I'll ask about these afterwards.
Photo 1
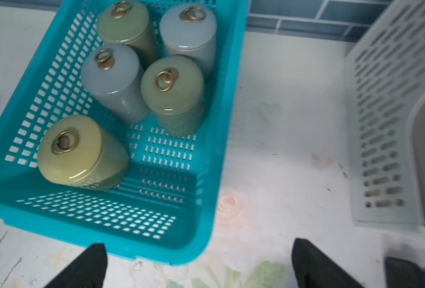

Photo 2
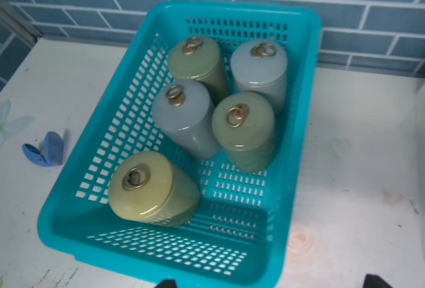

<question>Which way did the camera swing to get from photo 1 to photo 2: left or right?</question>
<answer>left</answer>
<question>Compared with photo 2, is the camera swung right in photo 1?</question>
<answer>yes</answer>
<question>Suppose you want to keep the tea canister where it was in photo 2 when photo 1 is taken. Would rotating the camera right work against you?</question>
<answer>yes</answer>
